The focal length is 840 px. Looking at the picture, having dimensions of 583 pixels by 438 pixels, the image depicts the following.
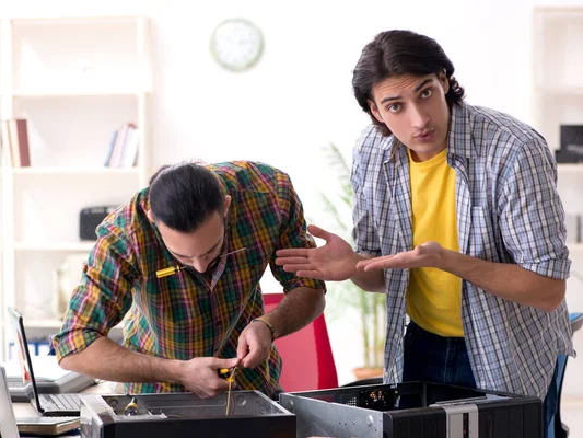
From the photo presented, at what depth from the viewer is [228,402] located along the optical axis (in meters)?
1.72

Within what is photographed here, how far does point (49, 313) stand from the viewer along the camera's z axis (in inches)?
204

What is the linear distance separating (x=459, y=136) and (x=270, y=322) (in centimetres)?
64

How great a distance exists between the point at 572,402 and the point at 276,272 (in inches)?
131

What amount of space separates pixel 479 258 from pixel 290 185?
548mm

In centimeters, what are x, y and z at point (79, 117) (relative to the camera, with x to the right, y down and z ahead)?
(-132, -63, 518)

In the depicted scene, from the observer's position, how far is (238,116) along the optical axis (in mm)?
5165

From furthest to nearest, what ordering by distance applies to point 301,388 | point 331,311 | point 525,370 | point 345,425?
point 331,311 > point 301,388 > point 525,370 > point 345,425

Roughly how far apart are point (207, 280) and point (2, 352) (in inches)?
143

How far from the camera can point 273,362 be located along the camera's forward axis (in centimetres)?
219

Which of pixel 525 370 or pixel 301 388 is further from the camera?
pixel 301 388

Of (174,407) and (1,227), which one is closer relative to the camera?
(174,407)

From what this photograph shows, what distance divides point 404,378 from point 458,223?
0.43 metres

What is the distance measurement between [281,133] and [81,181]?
1.28 metres

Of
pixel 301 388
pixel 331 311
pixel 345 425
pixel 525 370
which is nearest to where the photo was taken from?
pixel 345 425

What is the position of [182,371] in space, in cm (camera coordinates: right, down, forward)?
(-24, 33, 181)

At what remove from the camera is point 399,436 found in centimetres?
144

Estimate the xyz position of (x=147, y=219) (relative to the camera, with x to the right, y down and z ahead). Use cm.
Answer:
(-34, 0, 197)

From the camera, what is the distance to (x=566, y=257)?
76.1 inches

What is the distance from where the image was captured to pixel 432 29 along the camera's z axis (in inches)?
198

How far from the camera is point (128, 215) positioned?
1.96 m

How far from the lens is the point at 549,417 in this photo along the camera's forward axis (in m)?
2.12

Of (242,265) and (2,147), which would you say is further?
(2,147)
